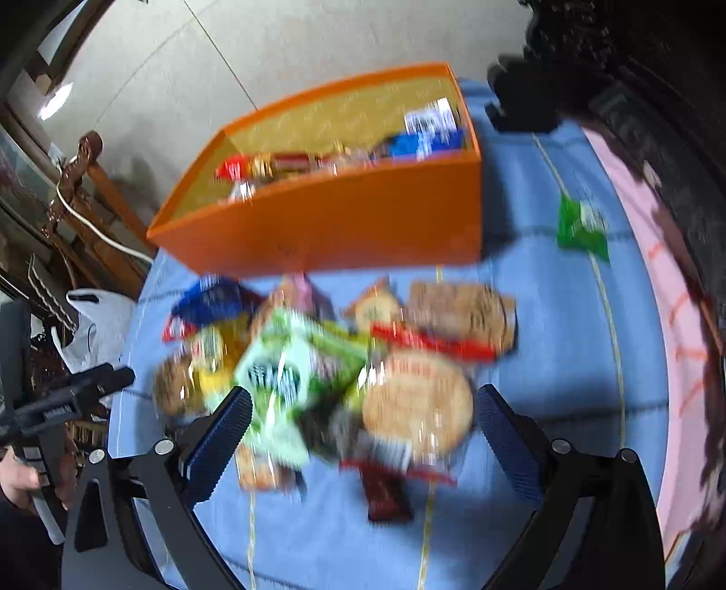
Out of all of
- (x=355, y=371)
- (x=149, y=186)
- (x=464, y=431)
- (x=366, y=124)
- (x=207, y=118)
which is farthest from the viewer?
(x=149, y=186)

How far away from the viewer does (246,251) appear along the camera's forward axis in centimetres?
24.8

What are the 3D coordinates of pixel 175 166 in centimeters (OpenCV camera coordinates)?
(-44.2, -33.2, 48.3)

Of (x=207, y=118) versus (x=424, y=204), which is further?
(x=207, y=118)

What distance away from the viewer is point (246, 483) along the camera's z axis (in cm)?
18.6

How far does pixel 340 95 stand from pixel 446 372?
1.102 feet

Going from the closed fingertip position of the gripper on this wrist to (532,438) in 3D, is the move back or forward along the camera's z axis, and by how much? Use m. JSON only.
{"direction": "back", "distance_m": 0.061}

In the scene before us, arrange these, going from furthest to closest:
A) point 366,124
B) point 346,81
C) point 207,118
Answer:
point 207,118
point 366,124
point 346,81

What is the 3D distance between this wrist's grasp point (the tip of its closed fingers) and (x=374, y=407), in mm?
49

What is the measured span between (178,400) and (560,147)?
559mm

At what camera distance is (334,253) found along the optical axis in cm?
23.8

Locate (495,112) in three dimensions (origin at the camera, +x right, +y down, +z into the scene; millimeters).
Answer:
(178, -264, 278)

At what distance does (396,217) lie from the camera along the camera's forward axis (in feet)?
0.606

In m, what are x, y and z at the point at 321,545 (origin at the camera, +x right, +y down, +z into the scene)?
(-0.034, 0.194, 0.166)

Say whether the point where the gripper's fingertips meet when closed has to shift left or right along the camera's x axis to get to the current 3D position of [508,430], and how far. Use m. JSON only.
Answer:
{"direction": "right", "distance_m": 0.047}

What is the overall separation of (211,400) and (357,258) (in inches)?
6.56

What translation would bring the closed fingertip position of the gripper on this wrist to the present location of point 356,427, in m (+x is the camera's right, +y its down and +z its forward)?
(-0.006, 0.041, 0.042)

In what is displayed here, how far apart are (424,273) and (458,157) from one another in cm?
12.0

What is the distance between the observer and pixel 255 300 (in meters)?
0.266

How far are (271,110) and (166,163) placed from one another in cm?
38.5

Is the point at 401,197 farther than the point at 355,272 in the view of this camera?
No

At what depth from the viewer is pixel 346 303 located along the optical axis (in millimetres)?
253

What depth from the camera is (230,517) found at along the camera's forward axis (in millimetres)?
195

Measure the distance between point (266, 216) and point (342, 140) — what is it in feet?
0.736

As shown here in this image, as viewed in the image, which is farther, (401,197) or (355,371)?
(355,371)

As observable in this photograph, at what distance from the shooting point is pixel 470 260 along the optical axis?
22.0 cm

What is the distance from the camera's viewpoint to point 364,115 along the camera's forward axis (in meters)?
0.300
